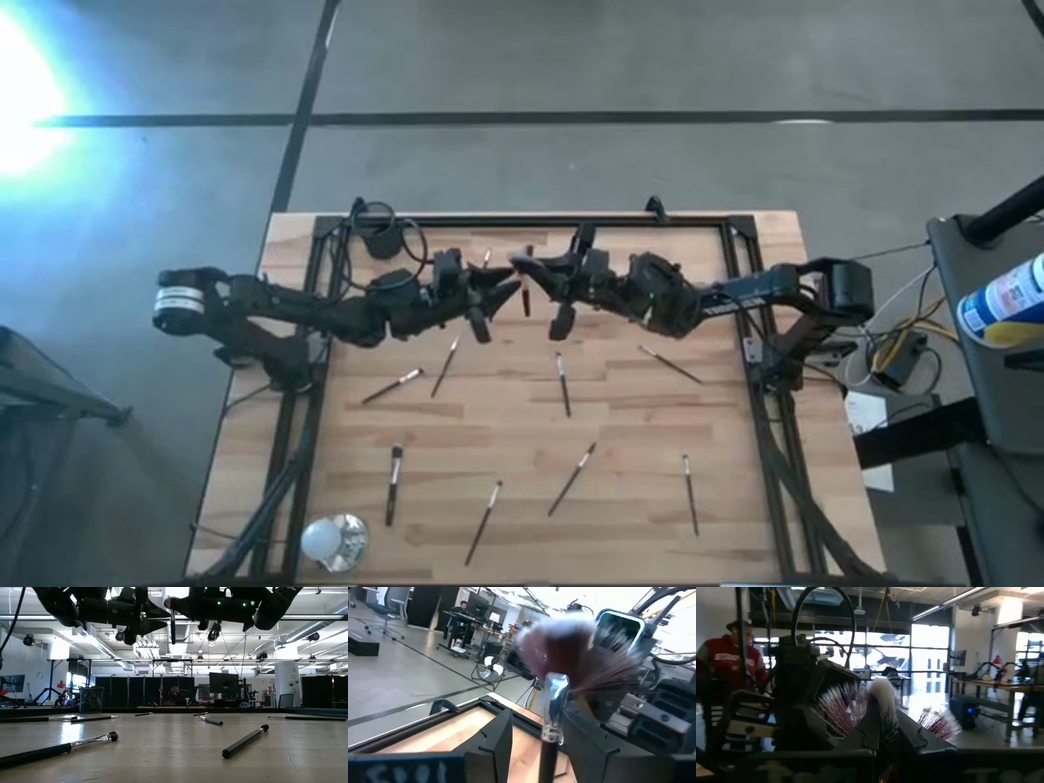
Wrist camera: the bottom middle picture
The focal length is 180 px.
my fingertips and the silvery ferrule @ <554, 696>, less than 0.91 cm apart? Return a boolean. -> false
